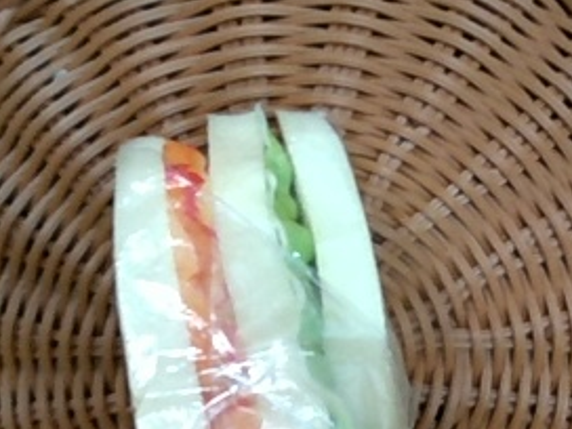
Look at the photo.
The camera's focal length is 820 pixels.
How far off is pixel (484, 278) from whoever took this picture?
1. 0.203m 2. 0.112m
1
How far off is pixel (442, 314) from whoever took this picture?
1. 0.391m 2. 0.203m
2
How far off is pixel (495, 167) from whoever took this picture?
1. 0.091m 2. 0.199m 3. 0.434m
2
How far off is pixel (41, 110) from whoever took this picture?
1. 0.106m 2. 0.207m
2
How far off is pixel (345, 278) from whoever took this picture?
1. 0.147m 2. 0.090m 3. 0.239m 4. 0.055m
1
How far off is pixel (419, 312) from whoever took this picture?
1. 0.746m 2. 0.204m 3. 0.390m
2
